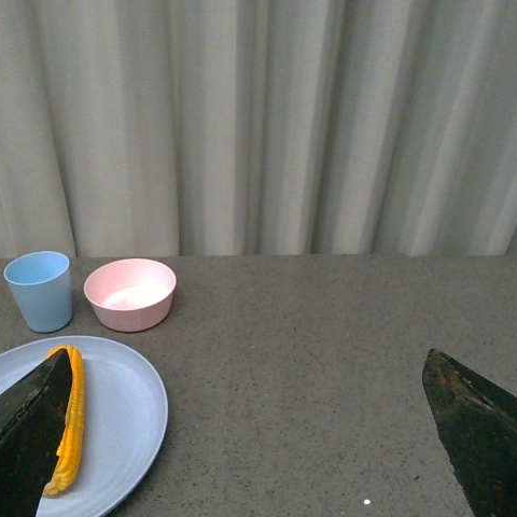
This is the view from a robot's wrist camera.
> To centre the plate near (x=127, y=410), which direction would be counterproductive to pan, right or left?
right
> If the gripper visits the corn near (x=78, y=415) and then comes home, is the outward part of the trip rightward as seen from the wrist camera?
no
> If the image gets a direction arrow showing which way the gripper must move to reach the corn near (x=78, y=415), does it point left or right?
left
